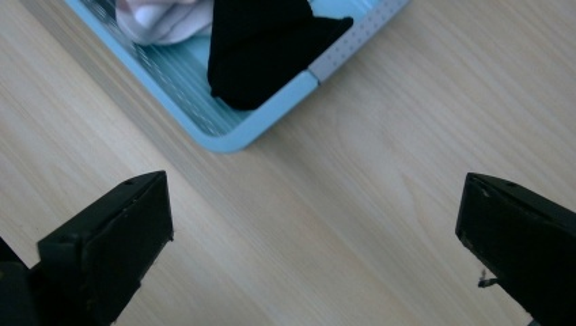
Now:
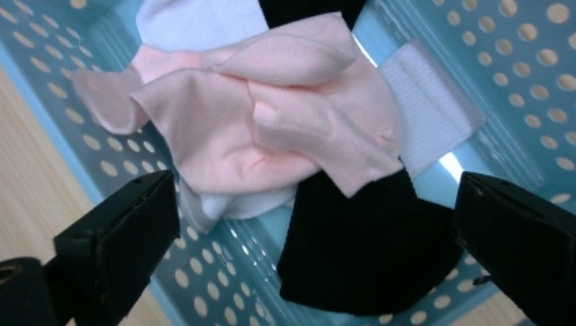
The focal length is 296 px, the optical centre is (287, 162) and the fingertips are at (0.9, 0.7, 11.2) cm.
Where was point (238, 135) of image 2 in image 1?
out of view
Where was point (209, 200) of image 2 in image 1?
[142, 9]
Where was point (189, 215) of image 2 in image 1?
[123, 25]
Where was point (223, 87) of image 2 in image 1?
out of view
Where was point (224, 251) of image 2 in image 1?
[164, 75]
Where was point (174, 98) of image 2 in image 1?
out of view
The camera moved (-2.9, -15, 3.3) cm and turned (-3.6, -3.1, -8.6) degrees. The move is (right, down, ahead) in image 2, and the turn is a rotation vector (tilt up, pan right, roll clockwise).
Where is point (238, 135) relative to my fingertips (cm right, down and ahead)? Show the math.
Same point in image 1: out of view, so can't triangulate
Depth by eye: about 15.3 cm
Right of the camera = (x - centre x) * depth / focal length = (238 - 287) * 15.3 / 296 = -2.5 cm
Down from the camera = (y - centre y) * depth / focal length = (135 - 162) * 15.3 / 296 = -1.4 cm
Offset = (right, down, depth) - fingertips = (-2.5, -1.4, 15.3) - (0.9, 0.7, 11.2) = (-3.4, -2.1, 4.1) cm
Between the fingers? no
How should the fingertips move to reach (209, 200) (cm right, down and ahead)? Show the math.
Same point in image 1: (142, 9)
Lens distortion: small
Corrected for the turn = (142, 9) rotated by (3.6, 3.1, 8.6) degrees = (182, -31)
Parallax in y = -31 - 200 = -231 px
Pixels from centre = -31 - 162 = -193 px
Depth = (focal length * move down - pixels from centre * move ahead) / parallax = (296 * (-15) - (-193) * 3.3) / (-231) = (-4440 - (-636.9)) / (-231) = -3803.1 / (-231) = 16.5 cm
Right of the camera = (x - centre x) * depth / focal length = (209 - 287) * 16.5 / 296 = -4.3 cm
Down from the camera = (y - centre y) * depth / focal length = (200 - 162) * 16.5 / 296 = 2.1 cm
Offset = (right, down, depth) - fingertips = (-4.3, 2.1, 16.5) - (0.9, 0.7, 11.2) = (-5.2, 1.4, 5.3) cm
Between the fingers? no
